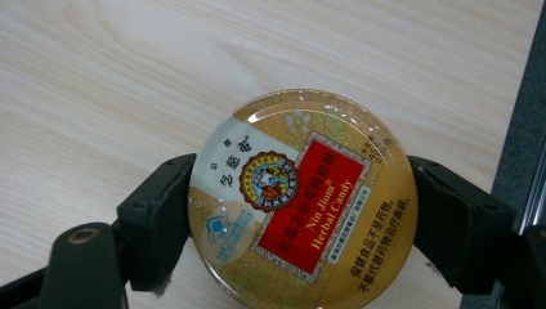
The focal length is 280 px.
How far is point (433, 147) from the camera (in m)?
0.133
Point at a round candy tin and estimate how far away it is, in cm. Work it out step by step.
Location: (301, 210)
Endpoints: (189, 198), (416, 198)
Apparent span = 416 - 189 = 227 px
True span: about 6.2 cm
Distance from the camera = focal length * true span / apparent span = 280 * 6.2 / 227 = 7.6 cm
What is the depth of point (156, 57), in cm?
13.4
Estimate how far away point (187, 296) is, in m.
0.117
